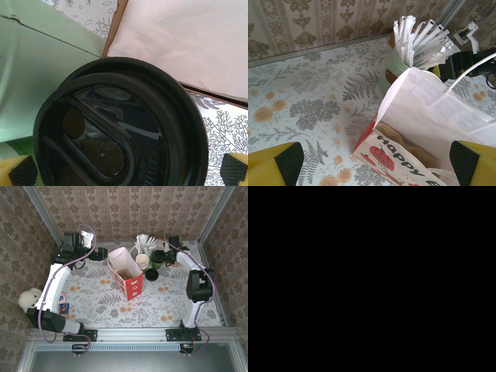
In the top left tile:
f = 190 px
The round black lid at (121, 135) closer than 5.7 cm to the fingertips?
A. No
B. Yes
B
